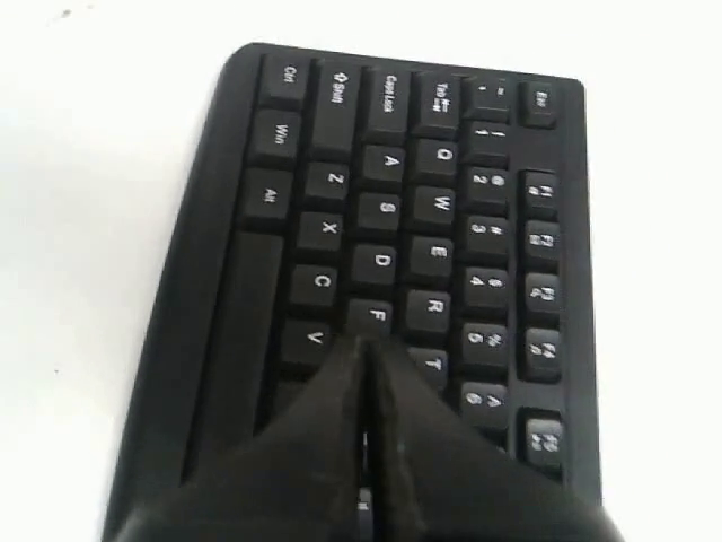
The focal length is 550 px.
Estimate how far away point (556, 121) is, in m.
0.209
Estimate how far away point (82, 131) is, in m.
0.207
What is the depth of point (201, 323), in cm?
17.5
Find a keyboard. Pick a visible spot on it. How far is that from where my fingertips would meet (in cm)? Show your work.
Where the fingertips would meet: at (367, 405), depth ~ 12.0 cm
Keyboard: at (372, 197), depth ~ 19.0 cm
Forward = object depth - fingertip depth = 19.0 - 12.0 = 7.0 cm
Right of the fingertips ~ 0.3 cm
Down from the fingertips ~ -5.2 cm
Distance = sqrt(forward**2 + right**2 + down**2) = sqrt(7.0**2 + 0.3**2 + (-5.2)**2) = 8.7 cm
